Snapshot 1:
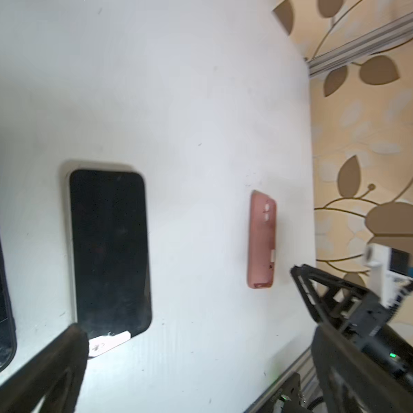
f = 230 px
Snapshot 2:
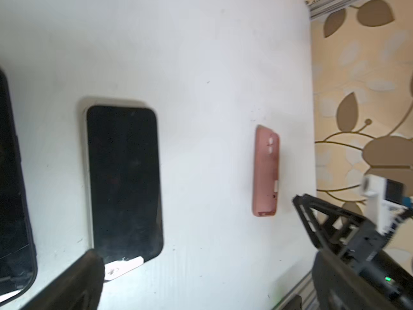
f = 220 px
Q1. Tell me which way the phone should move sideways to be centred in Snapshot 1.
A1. right

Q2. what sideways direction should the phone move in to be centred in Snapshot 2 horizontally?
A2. right

